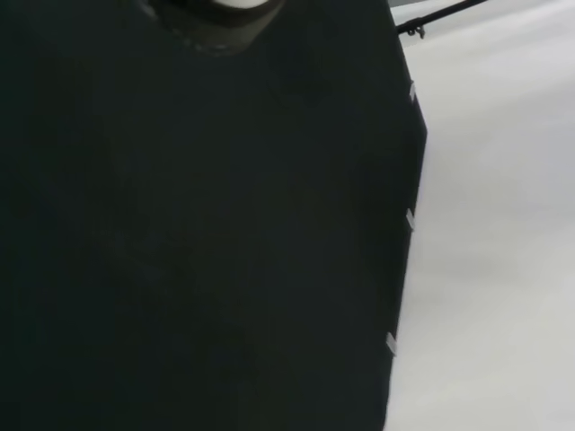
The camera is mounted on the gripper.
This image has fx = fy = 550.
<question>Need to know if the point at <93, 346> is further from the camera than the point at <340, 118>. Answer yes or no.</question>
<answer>No</answer>
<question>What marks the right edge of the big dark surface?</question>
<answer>Small pale tabs are spaced along it.</answer>
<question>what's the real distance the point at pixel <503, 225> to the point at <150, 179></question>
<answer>68.5 centimetres</answer>
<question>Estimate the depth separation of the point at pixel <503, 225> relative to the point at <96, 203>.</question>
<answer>55.3 centimetres</answer>
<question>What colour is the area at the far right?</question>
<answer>It is white, with soft grey shading.</answer>
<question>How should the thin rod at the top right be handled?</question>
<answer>Grip gently, avoid bending it.</answer>
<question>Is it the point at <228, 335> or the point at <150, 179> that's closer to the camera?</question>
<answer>The point at <150, 179></answer>
